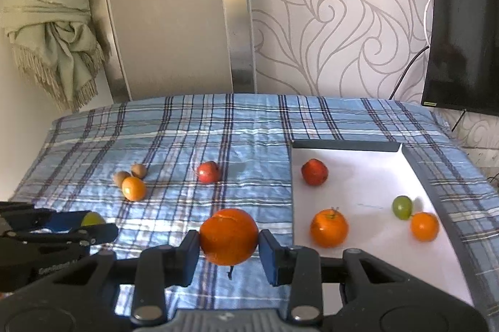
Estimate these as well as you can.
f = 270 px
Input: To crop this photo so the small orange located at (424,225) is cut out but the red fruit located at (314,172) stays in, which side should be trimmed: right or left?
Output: right
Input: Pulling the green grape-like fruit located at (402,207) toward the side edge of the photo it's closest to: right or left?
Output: right
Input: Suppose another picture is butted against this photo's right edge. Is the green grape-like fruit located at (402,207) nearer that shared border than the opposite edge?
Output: yes
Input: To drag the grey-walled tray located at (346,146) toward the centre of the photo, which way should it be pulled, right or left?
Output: left
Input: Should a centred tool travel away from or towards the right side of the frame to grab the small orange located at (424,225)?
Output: towards
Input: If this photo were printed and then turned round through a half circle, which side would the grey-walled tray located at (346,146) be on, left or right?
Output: left
